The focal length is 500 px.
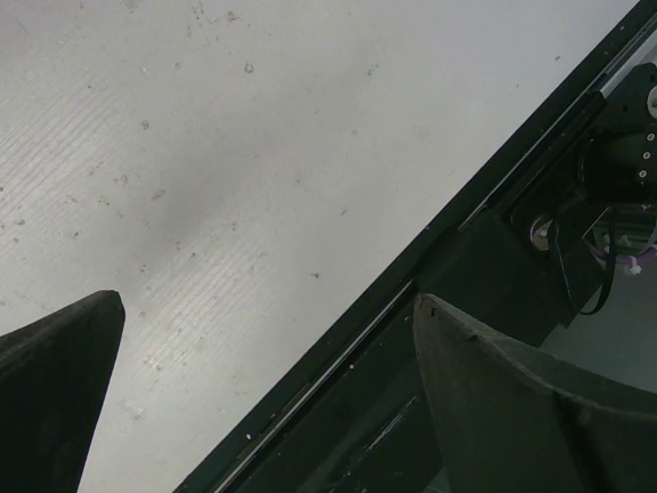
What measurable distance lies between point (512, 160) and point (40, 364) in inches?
15.62

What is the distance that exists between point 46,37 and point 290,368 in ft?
0.883

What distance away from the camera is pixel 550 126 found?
429mm

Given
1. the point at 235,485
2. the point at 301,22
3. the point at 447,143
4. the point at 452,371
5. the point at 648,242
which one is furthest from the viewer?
the point at 648,242

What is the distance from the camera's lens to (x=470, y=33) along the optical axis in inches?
15.21

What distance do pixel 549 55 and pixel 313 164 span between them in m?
0.225

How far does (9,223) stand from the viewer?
27.9 cm

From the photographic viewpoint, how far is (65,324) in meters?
0.107

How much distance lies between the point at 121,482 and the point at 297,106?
28.5 cm

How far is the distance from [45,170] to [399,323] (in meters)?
0.274

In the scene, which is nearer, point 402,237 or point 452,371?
point 452,371

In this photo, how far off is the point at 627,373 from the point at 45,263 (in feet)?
1.702

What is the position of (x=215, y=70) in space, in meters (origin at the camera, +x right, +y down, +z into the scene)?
(-0.074, -0.115, 0.316)

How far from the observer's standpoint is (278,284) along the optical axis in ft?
1.155

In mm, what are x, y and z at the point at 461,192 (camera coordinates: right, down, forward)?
(104, -43, 403)

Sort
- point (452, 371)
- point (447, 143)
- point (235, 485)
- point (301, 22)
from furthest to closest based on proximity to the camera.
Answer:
point (447, 143) > point (235, 485) > point (301, 22) > point (452, 371)

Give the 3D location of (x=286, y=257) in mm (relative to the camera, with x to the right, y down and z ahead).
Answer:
(-30, 8, 352)

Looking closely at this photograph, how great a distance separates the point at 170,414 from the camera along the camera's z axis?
333mm

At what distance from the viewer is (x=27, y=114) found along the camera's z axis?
0.276 metres

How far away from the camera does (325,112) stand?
1.145 ft

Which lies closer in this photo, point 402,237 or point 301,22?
point 301,22

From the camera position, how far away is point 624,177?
0.401m

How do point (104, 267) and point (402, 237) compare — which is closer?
point (104, 267)
